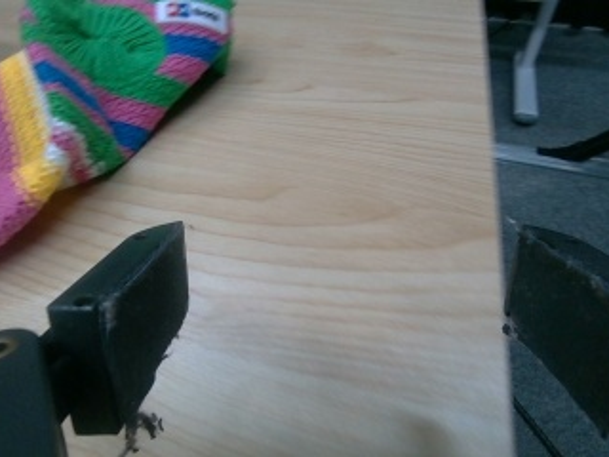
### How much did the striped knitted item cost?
I can't tell from the photo.

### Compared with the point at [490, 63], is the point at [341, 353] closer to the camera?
yes

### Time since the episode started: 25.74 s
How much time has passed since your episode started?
25.74 s have passed since the episode started.

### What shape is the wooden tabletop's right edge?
The tabletop's right edge is straight.

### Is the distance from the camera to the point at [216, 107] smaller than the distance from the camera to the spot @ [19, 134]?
no

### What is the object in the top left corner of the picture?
It is a colourful striped knitted fabric item with a small white label.

